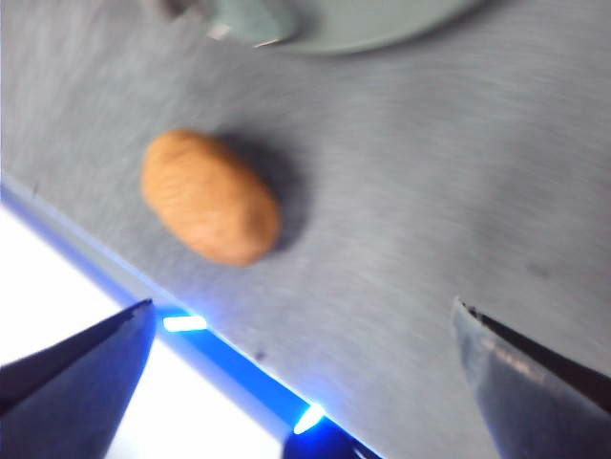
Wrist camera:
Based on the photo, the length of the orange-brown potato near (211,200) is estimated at 94 mm.
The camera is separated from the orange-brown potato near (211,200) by 237 mm.
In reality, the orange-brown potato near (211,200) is 58 mm wide.
